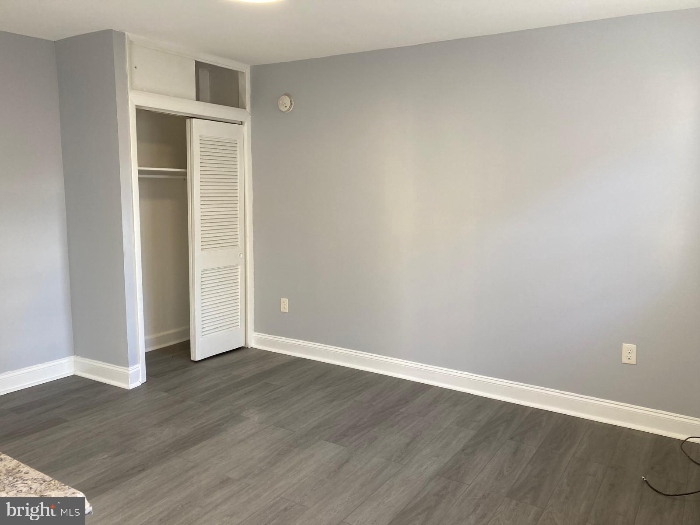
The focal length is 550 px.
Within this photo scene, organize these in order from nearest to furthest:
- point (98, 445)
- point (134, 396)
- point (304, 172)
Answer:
point (98, 445), point (134, 396), point (304, 172)

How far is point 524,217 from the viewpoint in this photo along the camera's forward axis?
352 cm

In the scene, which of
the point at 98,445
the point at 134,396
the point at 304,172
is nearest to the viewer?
the point at 98,445

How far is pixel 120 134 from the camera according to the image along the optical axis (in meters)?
3.63

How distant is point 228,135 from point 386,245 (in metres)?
1.57

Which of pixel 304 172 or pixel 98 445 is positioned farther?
pixel 304 172

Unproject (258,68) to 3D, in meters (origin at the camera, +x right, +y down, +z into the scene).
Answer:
(-0.75, -1.60, 4.54)

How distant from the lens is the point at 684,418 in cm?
313

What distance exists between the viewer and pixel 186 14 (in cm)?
316

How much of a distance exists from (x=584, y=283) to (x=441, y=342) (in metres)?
1.05

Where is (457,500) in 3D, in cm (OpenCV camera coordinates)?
(50, 110, 254)

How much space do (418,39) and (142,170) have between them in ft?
7.95

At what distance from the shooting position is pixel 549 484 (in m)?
2.66

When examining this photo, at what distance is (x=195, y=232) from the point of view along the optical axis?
14.0 feet

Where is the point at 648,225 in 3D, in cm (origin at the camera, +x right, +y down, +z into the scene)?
(170, -21, 315)

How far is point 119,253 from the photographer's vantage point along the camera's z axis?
12.3 ft

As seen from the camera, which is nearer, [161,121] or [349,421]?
[349,421]

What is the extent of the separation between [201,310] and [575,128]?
9.81 ft

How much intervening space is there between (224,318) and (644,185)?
3208 millimetres

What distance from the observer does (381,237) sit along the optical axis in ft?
13.4

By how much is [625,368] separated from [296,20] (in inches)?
111

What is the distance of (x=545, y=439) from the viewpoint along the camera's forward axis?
312cm

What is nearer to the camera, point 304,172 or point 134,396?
point 134,396
